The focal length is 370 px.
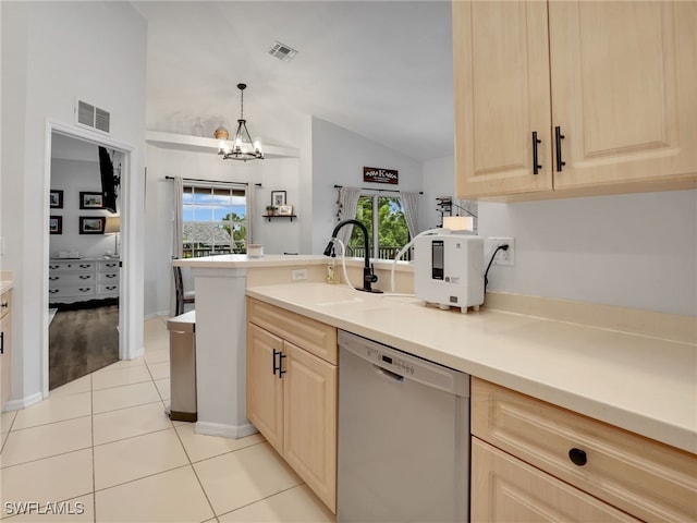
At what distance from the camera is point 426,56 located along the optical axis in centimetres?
412

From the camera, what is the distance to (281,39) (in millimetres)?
4266

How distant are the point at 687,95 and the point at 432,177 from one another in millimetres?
6788

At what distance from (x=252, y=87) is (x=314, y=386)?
5.42 meters

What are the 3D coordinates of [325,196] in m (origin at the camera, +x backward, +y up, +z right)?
(-6.33, 1.12, -0.40)

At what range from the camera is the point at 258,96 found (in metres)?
5.99

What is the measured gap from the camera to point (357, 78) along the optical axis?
484 centimetres

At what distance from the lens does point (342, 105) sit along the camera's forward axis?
5.66 meters

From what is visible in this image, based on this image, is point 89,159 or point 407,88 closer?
point 407,88

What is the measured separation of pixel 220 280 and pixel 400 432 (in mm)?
1454

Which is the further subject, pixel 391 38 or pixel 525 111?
pixel 391 38

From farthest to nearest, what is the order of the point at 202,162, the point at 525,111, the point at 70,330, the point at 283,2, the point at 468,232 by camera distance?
the point at 202,162 > the point at 70,330 > the point at 283,2 > the point at 468,232 > the point at 525,111

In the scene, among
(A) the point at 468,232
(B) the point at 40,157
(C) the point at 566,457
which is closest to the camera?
(C) the point at 566,457

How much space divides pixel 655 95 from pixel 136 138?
4129 millimetres

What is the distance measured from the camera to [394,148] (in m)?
7.20

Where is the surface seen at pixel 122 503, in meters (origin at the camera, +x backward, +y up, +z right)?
(-1.65, -1.09, -1.02)

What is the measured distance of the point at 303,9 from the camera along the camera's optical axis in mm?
3672

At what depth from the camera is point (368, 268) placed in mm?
2186

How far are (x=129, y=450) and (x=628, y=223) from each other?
8.58 ft

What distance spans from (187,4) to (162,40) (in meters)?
0.79

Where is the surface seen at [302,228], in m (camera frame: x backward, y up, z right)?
(-6.44, 0.58, -0.81)

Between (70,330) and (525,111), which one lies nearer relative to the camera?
(525,111)

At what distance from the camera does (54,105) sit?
2881mm
